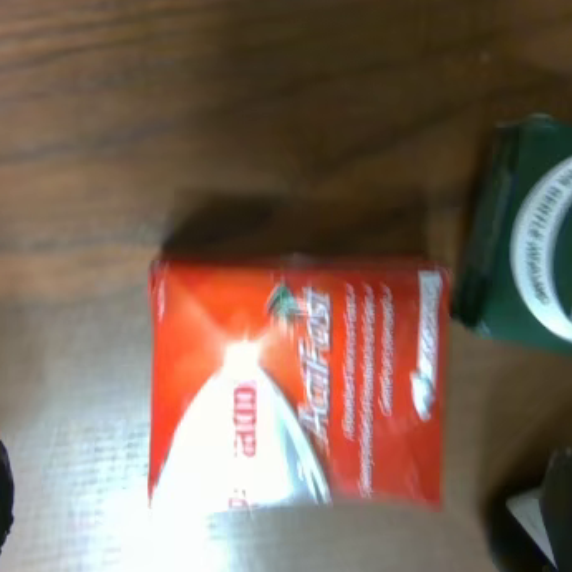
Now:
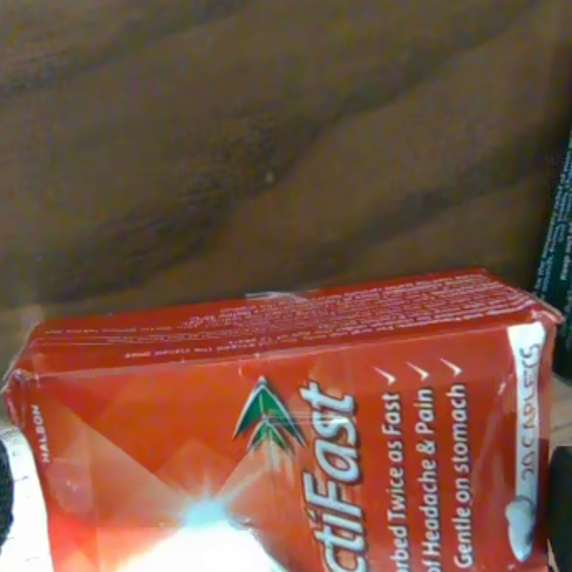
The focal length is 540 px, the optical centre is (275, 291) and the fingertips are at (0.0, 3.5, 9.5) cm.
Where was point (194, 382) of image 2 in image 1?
[246, 277]
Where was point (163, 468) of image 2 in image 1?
[224, 324]
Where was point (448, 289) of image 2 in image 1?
[398, 263]
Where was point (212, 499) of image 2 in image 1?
[247, 344]
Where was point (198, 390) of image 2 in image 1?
[247, 282]
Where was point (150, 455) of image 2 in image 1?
[218, 315]
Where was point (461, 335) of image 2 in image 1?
[392, 272]
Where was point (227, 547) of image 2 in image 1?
[252, 374]
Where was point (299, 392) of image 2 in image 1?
[301, 289]
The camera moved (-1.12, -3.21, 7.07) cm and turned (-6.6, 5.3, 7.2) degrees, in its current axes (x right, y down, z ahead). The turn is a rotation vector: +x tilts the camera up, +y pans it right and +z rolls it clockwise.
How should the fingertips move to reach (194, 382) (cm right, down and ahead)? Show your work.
Same point in image 1: (246, 277)
Lens distortion: small
Corrected for the turn = (246, 277) rotated by (6.6, -5.3, -7.2) degrees = (190, 221)
Disparity in y = 221 - 382 = -161 px
Pixels from centre = 221 - 291 = -70 px
Depth = (focal length · move down - pixels from centre · move ahead) / disparity = (540 · (-3.21) - (-70) · 7.07) / (-161) = (-1733.4 - (-494.9)) / (-161) = -1238.5 / (-161) = 7.7 cm
Right of the camera = (x - centre x) · depth / focal length = (194 - 275) · 7.7 / 540 = -1.2 cm
Down from the camera = (y - centre y) · depth / focal length = (382 - 291) · 7.7 / 540 = 1.3 cm
From the fingertips = (right, down, depth) - fingertips = (-1.2, 1.3, 7.7) - (0.0, 3.5, 9.5) = (-1.2, -2.2, -1.8) cm
Between the fingers? no
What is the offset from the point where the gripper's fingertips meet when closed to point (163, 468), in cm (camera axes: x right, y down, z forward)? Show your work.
Same point in image 1: (224, 324)
Lens distortion: small
Corrected for the turn = (224, 324) rotated by (6.6, -5.3, -7.2) degrees = (174, 271)
Disparity in y = 271 - 468 = -197 px
Pixels from centre = 271 - 291 = -20 px
Depth = (focal length · move down - pixels from centre · move ahead) / disparity = (540 · (-3.21) - (-20) · 7.07) / (-197) = (-1733.4 - (-141.4)) / (-197) = -1592 / (-197) = 8.1 cm
Right of the camera = (x - centre x) · depth / focal length = (163 - 275) · 8.1 / 540 = -1.7 cm
Down from the camera = (y - centre y) · depth / focal length = (468 - 291) · 8.1 / 540 = 2.7 cm
From the fingertips = (right, down, depth) - fingertips = (-1.7, 2.7, 8.1) - (0.0, 3.5, 9.5) = (-1.7, -0.8, -1.4) cm
Between the fingers? maybe
